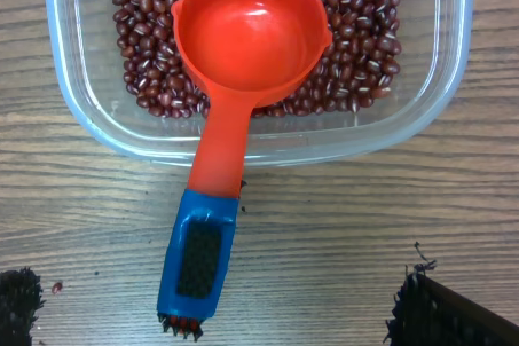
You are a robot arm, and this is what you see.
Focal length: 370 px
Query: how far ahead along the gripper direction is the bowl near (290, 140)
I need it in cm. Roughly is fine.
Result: about 7 cm
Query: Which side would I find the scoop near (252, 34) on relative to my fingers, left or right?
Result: right
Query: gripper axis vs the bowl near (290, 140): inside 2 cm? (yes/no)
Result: no
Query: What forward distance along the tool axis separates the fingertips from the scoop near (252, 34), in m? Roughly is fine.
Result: about 0.11 m
